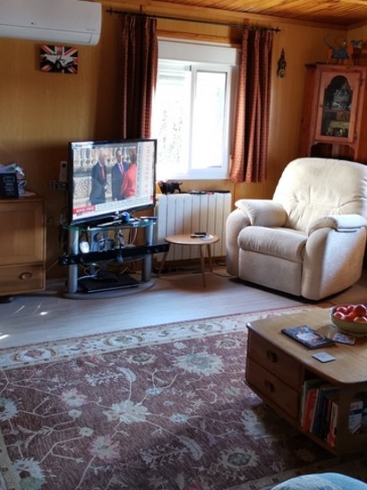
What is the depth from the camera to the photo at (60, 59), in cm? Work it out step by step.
Edges: (38, 59), (78, 59)
Real span across the view ≈ 31.0 cm
Span in pixels = 78 − 38 = 40 px
Focal length ≈ 630 px
Distance from the camera = focal length × real span ÷ span in pixels = 630 × 31.0 ÷ 40 = 488.2 cm
